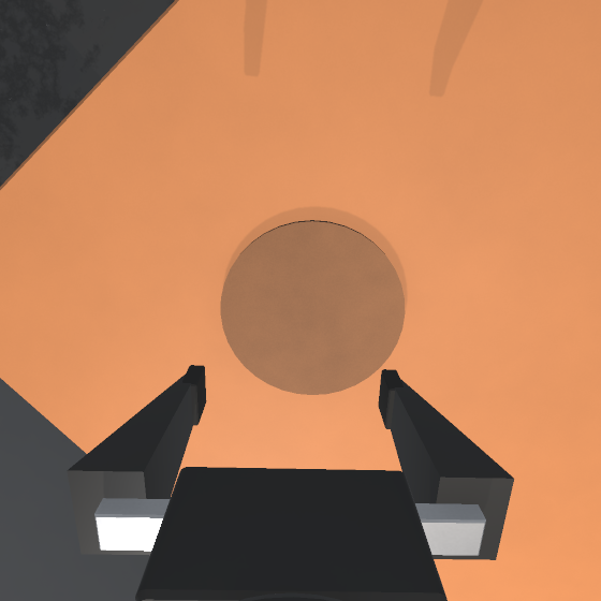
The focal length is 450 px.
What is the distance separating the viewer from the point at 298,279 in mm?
230

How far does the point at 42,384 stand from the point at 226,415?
109 millimetres

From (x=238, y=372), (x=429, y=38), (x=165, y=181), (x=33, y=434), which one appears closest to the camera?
(x=429, y=38)

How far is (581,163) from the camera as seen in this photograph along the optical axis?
212 millimetres

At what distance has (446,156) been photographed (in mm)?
213

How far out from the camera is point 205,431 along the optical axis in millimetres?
266

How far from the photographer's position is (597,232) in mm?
222

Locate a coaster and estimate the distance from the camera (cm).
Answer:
(312, 307), 23.5 cm

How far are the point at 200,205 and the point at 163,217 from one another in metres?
0.020

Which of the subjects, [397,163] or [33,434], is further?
[33,434]

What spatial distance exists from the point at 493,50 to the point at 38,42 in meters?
1.064

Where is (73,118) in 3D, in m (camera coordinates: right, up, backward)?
(-0.108, 0.087, -0.213)

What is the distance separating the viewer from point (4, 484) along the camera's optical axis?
57.3 centimetres

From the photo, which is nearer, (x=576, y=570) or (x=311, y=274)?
(x=311, y=274)

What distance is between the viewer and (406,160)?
0.214 metres

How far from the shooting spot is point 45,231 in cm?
23.0

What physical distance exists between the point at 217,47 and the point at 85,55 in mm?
939

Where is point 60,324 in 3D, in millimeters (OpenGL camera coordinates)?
(-133, -13, -247)
